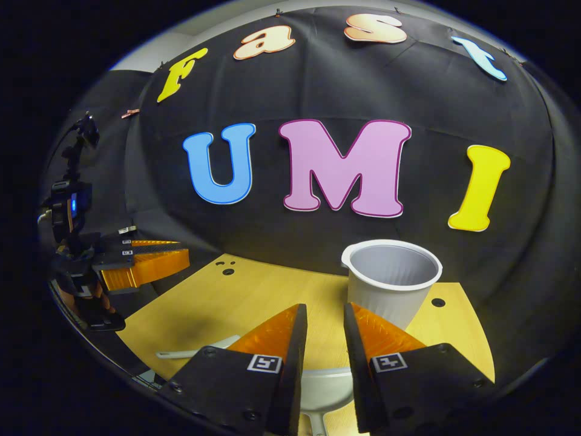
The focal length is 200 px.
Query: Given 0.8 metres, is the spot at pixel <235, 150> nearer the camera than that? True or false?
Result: True
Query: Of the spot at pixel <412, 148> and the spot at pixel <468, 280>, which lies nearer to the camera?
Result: spot at pixel <412, 148>
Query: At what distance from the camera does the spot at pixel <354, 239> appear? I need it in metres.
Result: 0.59
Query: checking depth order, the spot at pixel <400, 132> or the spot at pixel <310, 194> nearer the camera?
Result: spot at pixel <400, 132>
